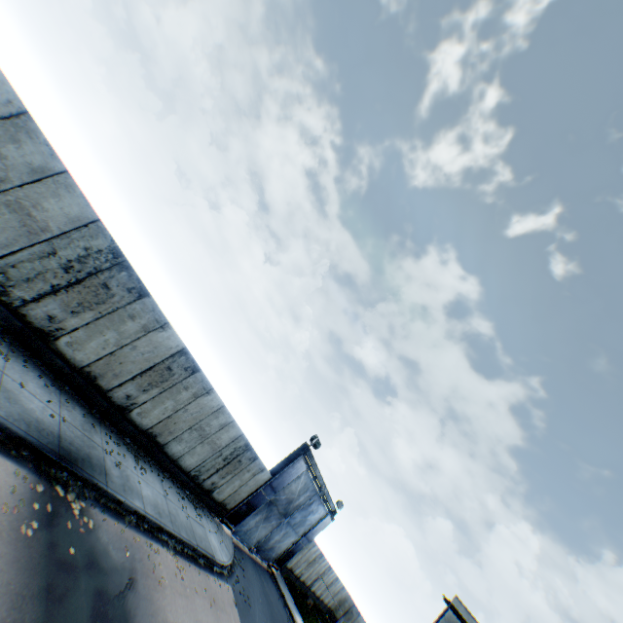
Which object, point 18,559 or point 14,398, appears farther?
point 14,398

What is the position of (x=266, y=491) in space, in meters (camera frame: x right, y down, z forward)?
(-2.64, 10.48, 18.17)

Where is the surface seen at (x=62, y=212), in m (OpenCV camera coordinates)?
(-6.11, -2.43, 7.65)

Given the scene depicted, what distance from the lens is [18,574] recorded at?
500 centimetres

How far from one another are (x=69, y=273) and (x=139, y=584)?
26.6 ft

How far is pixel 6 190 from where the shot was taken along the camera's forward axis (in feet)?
22.8

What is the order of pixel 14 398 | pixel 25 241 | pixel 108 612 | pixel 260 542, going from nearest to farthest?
pixel 108 612, pixel 14 398, pixel 25 241, pixel 260 542

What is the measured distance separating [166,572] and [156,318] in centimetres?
762

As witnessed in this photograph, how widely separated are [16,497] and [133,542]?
13.2 ft

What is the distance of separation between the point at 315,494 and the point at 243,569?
22.3 ft

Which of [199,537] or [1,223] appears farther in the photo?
[199,537]

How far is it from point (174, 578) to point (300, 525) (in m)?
15.9

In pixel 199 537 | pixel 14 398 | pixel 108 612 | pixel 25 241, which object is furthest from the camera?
pixel 199 537

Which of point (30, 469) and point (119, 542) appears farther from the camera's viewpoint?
point (119, 542)

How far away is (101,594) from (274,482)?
12703mm

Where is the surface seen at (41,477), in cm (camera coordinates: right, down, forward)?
(-580, 356, 668)

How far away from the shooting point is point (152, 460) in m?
12.5

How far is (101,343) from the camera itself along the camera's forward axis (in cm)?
952

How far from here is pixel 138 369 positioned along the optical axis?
1057 cm

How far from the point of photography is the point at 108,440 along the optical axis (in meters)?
10.1

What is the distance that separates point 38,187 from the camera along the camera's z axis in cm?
721

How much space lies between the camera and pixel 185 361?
11453 mm

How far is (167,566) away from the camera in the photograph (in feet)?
31.3
